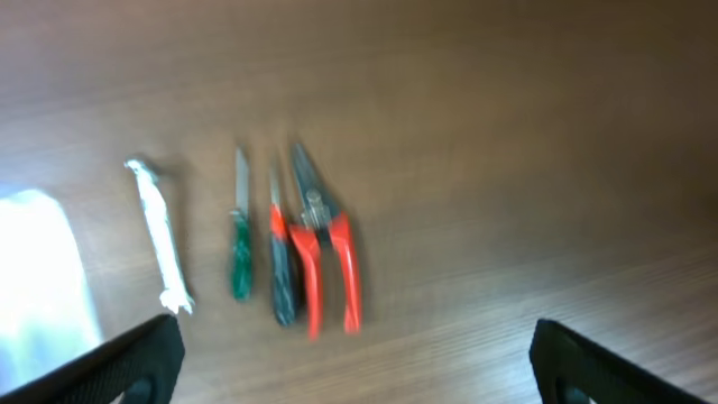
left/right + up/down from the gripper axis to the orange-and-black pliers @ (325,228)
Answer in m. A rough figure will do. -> 0.03 metres left; 0.09 metres down.
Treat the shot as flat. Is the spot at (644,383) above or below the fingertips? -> Below.
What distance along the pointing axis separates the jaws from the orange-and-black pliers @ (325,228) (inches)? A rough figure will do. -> 8 inches.
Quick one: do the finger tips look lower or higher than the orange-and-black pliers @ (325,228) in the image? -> Lower.
